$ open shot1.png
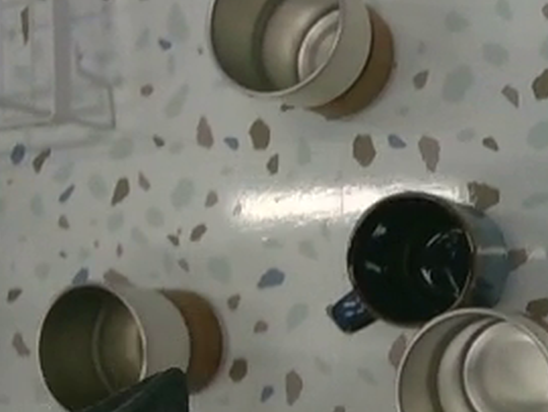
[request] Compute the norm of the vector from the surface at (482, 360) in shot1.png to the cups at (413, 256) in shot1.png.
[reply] 68 mm
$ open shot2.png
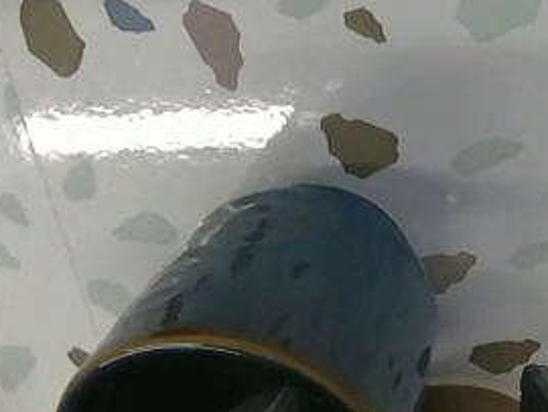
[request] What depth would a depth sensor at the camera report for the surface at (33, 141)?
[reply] 221 mm
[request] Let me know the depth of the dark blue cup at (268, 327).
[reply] 134 mm
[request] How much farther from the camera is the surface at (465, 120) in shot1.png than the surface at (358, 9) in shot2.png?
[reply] 257 mm
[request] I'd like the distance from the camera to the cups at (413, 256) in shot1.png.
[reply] 396 mm
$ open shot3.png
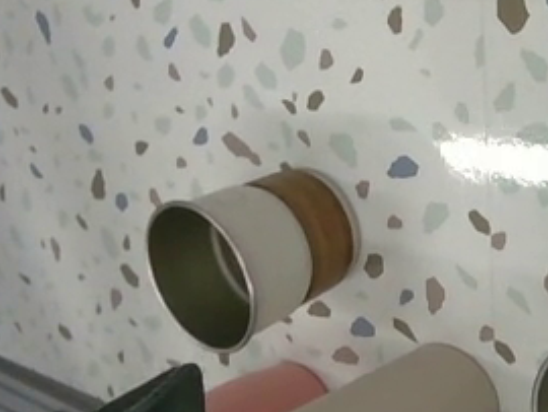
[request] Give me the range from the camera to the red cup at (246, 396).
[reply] 452 mm
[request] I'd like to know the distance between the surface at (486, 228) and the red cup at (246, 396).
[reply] 174 mm
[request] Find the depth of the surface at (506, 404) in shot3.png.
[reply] 385 mm
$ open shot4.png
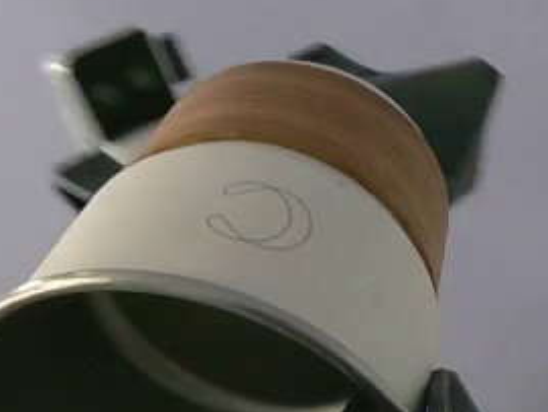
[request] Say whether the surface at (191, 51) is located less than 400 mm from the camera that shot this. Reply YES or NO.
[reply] NO
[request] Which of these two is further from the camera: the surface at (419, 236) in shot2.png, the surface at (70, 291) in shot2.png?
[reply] the surface at (70, 291) in shot2.png
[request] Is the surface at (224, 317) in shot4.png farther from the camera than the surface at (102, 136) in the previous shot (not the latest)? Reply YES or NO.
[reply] NO
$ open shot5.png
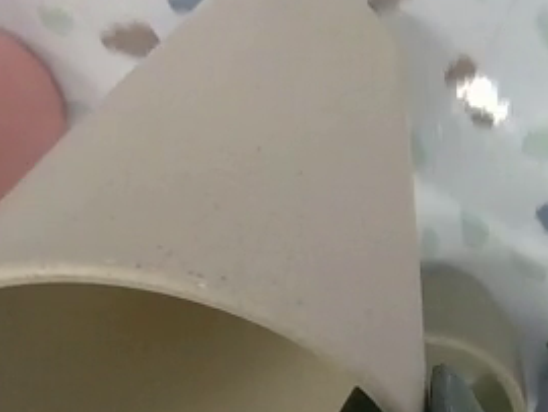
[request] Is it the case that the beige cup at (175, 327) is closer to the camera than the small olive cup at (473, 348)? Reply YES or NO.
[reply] YES
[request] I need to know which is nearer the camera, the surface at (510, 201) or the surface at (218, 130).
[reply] the surface at (218, 130)
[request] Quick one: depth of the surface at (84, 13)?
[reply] 272 mm
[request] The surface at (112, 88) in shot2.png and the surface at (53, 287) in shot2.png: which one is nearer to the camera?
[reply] the surface at (112, 88) in shot2.png
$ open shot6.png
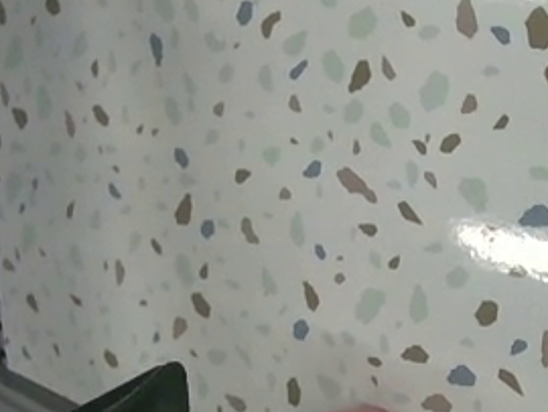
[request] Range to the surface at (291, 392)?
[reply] 526 mm
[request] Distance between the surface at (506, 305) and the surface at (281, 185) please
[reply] 167 mm
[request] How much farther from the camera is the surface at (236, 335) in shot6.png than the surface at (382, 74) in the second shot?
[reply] 369 mm
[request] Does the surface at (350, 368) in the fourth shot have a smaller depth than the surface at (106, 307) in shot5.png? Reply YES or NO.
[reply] YES
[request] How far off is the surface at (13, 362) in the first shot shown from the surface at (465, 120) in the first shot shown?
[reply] 364 mm
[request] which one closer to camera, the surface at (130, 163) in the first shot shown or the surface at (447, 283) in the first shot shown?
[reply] the surface at (447, 283) in the first shot shown
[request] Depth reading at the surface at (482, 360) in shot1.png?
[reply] 403 mm
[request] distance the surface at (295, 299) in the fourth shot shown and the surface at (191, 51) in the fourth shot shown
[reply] 526 mm
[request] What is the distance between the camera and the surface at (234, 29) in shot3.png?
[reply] 448 mm
